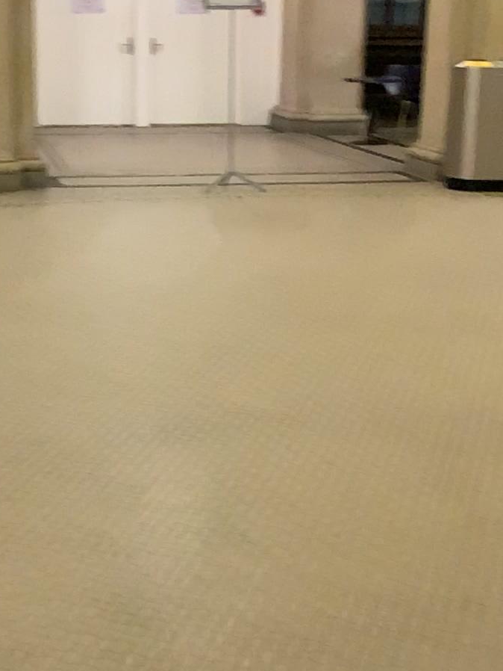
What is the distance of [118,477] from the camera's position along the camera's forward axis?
11.7 ft

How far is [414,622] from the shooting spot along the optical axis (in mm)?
2808

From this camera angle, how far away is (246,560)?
121 inches

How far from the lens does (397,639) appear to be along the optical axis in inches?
107

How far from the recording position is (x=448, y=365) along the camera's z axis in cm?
481

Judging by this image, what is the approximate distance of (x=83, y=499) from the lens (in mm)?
3399

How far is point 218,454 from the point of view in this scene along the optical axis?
149 inches
